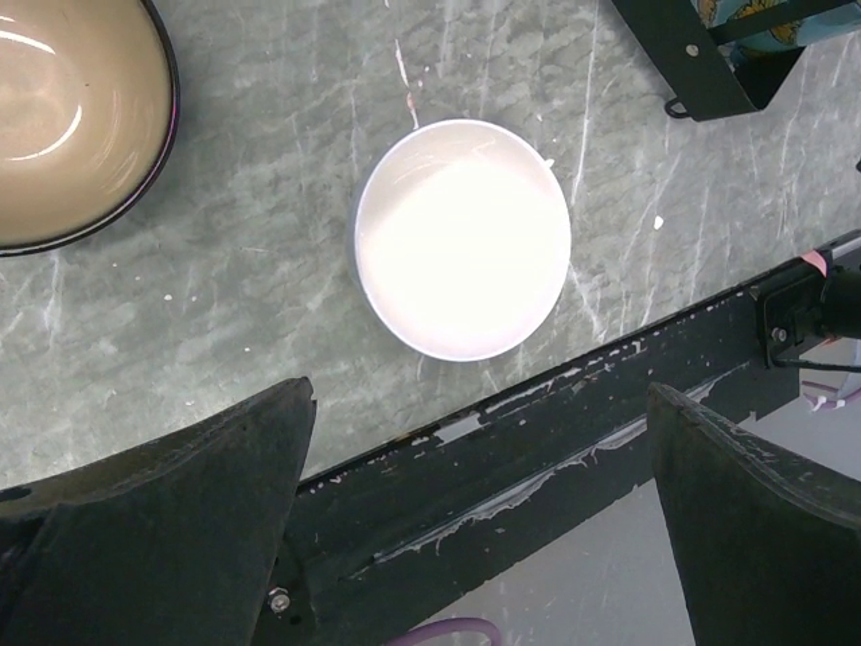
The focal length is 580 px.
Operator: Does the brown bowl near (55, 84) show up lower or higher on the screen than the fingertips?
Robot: Higher
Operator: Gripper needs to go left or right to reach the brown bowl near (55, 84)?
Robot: Left
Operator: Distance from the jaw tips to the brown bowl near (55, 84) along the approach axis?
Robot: 14.4 cm
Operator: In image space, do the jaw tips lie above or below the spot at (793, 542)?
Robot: Above
